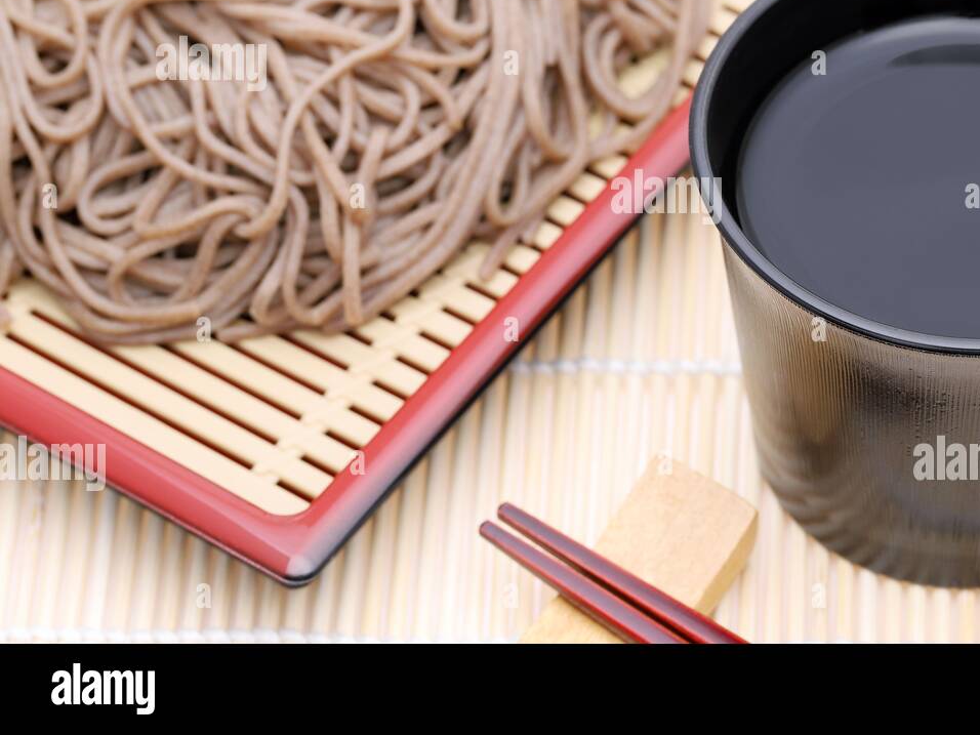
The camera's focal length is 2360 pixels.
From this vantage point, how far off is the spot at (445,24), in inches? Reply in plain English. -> About 16.4 in from the camera.
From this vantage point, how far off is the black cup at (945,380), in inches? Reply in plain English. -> About 12.4 in from the camera.
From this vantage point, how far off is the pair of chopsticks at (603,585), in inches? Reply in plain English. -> About 14.2 in from the camera.
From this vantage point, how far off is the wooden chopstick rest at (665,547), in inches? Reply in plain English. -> About 14.6 in from the camera.
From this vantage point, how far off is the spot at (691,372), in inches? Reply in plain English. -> About 16.2 in from the camera.
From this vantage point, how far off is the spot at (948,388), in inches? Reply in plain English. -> About 12.4 in from the camera.
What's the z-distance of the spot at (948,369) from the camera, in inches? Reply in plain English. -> Its depth is about 12.2 in.
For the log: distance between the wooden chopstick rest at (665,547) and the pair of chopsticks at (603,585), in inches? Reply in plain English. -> Around 0.6 in.
